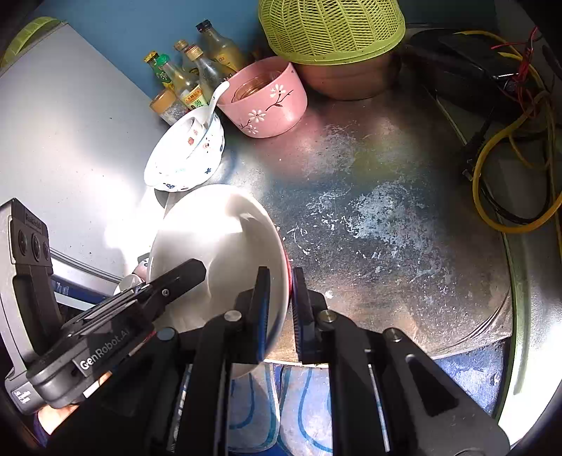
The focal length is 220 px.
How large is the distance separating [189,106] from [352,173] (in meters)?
0.386

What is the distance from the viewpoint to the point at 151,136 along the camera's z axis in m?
0.484

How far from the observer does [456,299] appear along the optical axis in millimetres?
155

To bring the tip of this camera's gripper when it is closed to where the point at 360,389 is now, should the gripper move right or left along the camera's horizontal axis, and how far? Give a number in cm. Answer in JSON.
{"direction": "right", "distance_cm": 2.2}

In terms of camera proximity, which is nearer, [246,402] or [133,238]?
[246,402]

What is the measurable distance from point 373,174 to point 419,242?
108 millimetres

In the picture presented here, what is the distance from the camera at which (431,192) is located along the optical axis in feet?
0.693

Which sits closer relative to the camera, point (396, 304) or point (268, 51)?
point (396, 304)

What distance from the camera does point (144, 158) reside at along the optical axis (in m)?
0.464

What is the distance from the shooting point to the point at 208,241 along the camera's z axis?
0.484 ft

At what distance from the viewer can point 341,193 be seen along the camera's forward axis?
0.886ft

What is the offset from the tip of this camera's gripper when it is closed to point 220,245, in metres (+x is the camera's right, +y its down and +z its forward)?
(-0.041, -0.021, 0.018)

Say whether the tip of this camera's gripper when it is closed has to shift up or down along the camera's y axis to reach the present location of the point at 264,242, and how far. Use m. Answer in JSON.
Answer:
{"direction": "up", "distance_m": 0.025}

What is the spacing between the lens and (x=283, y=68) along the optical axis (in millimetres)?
310

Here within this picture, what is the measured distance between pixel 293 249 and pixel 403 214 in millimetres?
142

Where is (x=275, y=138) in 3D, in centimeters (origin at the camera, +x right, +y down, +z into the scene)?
(-0.4, -15.4, 37.5)

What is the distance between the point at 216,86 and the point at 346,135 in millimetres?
277

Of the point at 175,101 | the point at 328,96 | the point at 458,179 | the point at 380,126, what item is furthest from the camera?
the point at 175,101

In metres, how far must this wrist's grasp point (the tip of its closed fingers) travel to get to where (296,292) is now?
0.038

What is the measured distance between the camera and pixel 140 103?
0.444 metres

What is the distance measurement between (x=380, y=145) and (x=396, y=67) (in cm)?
16.1

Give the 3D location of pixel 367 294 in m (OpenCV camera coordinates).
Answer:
(0.095, 0.076, 0.206)

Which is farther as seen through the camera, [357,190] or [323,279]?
[357,190]

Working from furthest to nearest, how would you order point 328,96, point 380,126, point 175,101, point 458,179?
point 175,101 → point 328,96 → point 380,126 → point 458,179

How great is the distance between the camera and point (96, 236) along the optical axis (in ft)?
1.084

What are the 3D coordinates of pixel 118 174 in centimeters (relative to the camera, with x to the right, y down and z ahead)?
(-36.8, -11.2, 39.1)

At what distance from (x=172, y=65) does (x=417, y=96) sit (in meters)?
0.484
